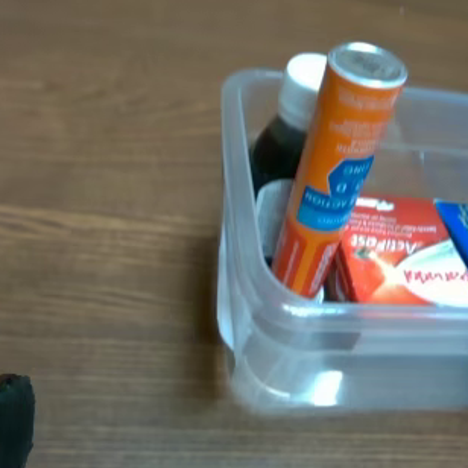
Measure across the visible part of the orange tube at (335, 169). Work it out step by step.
Real size: about 2.5 cm
Endpoints: (302, 156), (364, 181)
Size in pixels = sqrt((364 - 302)^2 + (181 - 156)^2) = 67 px
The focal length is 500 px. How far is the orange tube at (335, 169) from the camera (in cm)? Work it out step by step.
Distance = focal length * real size / size in pixels = 500 * 2.5 / 67 = 18.7 cm
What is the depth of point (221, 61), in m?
0.417
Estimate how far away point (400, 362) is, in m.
0.194
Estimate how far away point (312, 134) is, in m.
0.183
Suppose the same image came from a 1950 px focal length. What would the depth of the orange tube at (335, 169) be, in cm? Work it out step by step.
Distance = focal length * real size / size in pixels = 1950 * 2.5 / 67 = 72.8 cm
